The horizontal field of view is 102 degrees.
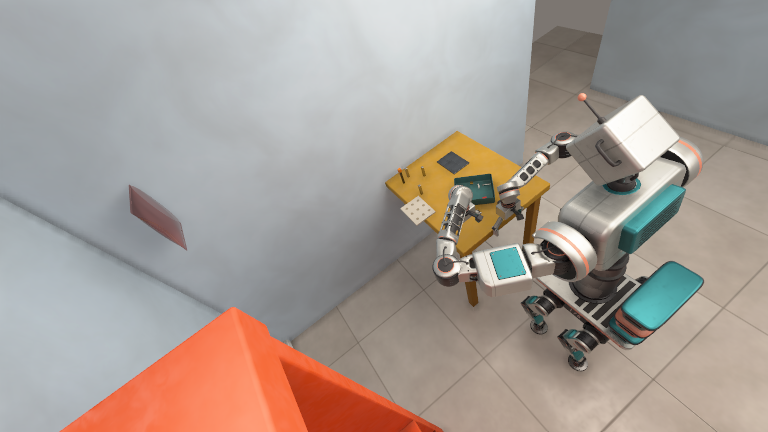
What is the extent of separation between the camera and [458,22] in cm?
160.0

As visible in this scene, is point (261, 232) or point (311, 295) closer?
point (261, 232)

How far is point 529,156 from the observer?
9.170 ft

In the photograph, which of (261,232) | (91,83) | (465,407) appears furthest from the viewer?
(465,407)

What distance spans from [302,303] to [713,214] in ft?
9.204

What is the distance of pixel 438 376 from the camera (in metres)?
1.964

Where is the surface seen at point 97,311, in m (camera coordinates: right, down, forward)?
(-0.970, 0.323, 1.069)

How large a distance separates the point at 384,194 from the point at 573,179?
160.3 cm

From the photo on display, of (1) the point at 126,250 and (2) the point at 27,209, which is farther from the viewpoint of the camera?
(1) the point at 126,250

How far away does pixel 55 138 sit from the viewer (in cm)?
101.7

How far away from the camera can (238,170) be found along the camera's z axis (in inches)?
55.46

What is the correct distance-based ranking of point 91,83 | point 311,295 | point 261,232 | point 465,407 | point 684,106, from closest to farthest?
point 91,83
point 261,232
point 465,407
point 311,295
point 684,106

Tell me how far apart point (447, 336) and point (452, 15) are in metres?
1.865

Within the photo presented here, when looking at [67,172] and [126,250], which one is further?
[126,250]

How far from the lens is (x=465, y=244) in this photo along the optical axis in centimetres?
155.2

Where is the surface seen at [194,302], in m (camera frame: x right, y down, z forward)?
(-0.994, 0.454, 1.656)

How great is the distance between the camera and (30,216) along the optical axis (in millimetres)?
1080

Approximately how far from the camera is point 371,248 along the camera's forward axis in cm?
227.8

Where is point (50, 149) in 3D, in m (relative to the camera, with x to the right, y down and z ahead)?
(-1.082, -0.216, 1.025)

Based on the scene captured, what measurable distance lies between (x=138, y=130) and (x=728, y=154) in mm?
3572

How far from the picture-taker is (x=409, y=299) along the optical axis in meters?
2.317

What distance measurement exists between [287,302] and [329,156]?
1067mm

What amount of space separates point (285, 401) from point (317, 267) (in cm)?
174.4
